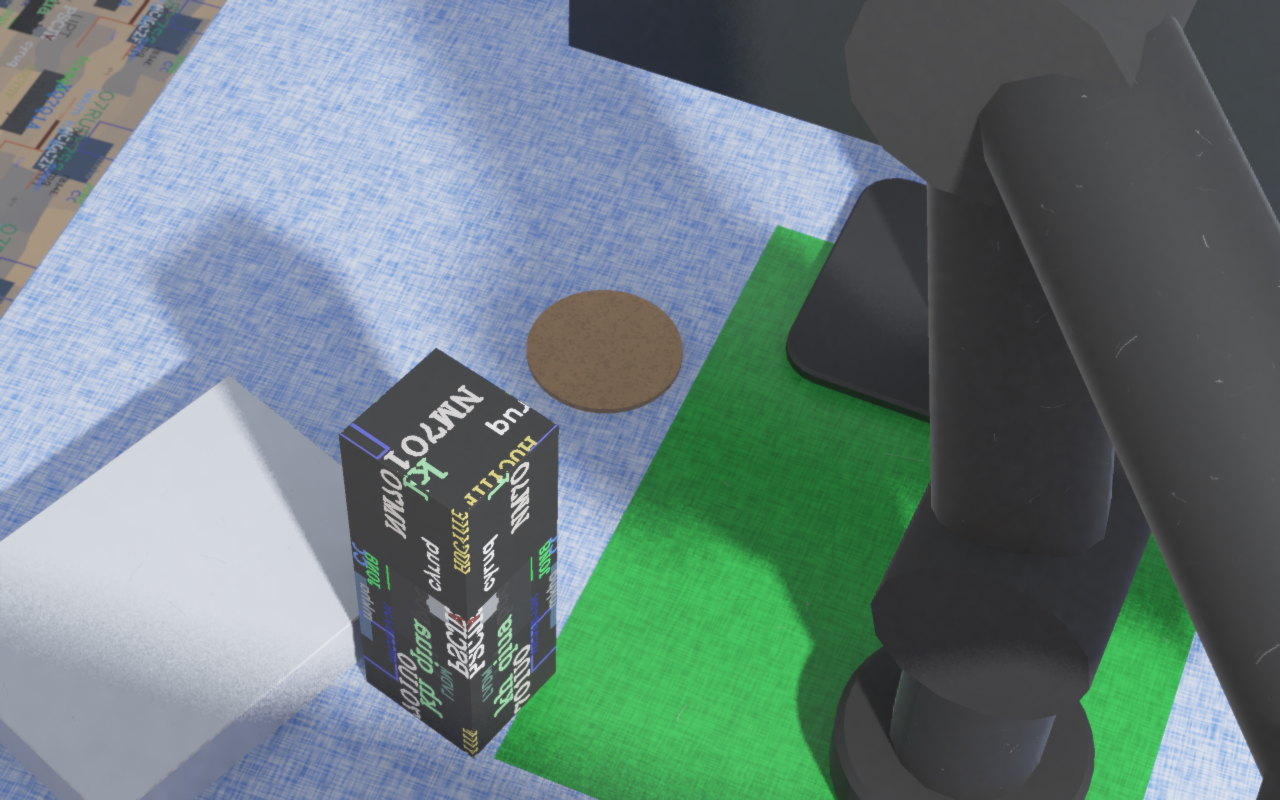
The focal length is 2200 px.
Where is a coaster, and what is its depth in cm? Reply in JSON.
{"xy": [604, 351], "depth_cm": 124.3}
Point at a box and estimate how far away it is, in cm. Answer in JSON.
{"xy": [454, 548], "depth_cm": 94.6}
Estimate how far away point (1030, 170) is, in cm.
68.5
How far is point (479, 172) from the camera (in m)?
1.335
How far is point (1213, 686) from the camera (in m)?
1.122
